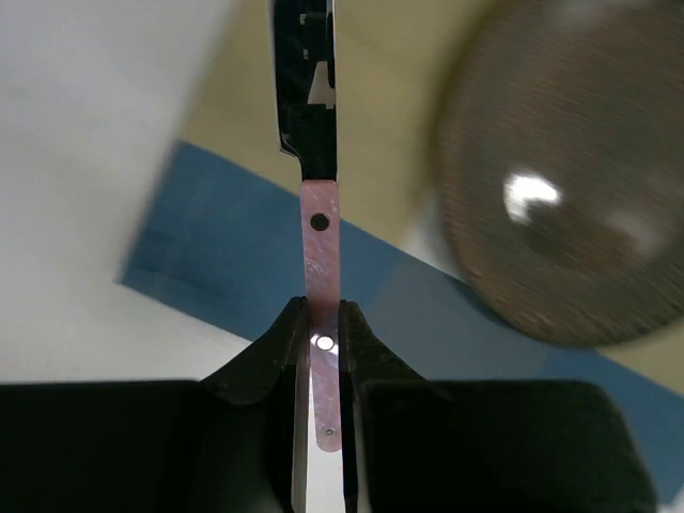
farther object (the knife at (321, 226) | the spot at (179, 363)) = spot at (179, 363)
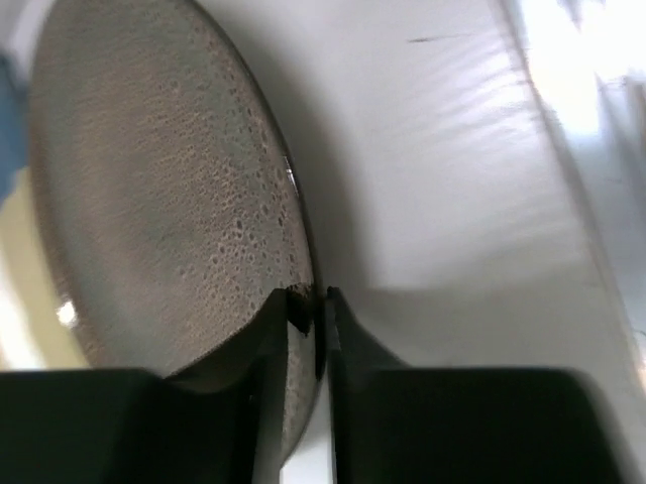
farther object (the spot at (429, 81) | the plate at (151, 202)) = plate at (151, 202)
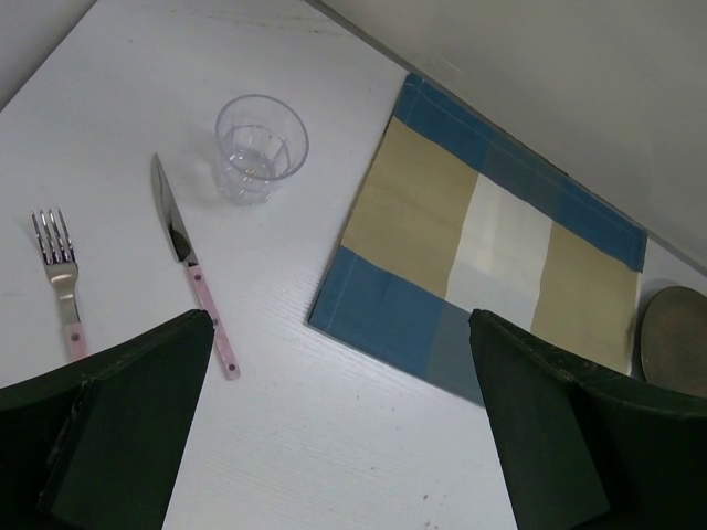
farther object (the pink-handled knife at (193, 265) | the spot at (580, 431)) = pink-handled knife at (193, 265)
